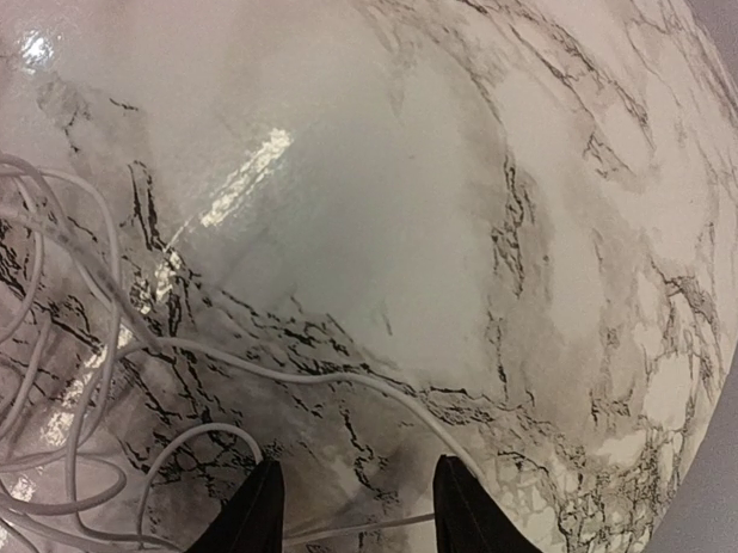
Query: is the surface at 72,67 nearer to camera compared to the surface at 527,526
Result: yes
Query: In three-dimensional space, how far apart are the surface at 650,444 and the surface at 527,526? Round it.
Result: That's roughly 0.08m.
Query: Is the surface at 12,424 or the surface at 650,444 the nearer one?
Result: It looks like the surface at 12,424 is nearer.
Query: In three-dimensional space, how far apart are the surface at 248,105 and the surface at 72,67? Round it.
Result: 0.05m or so.
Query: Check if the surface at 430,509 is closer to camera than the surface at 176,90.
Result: no
